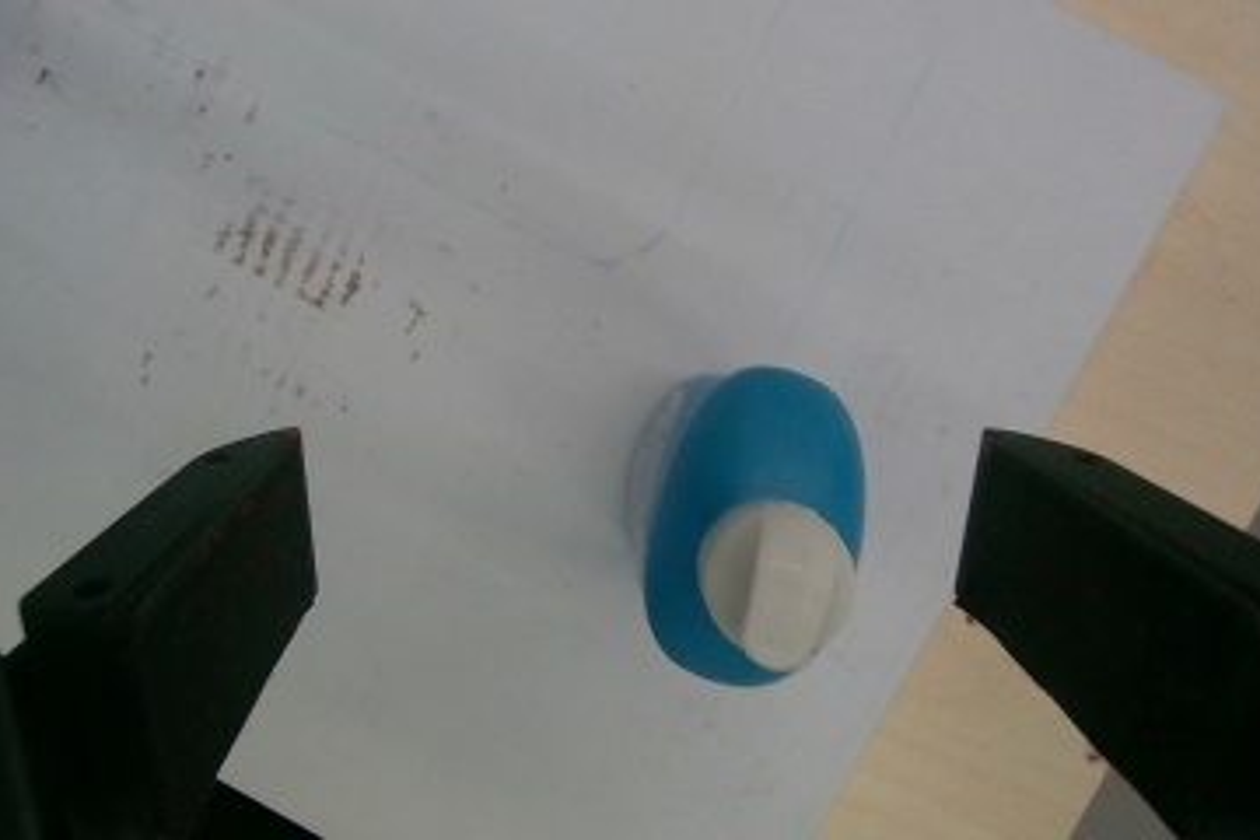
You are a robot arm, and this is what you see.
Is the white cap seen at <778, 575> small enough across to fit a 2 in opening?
Yes
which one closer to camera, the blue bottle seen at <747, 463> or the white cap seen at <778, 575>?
The closer one is the white cap.
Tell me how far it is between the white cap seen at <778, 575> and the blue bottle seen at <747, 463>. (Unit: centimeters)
About 3.5 cm.
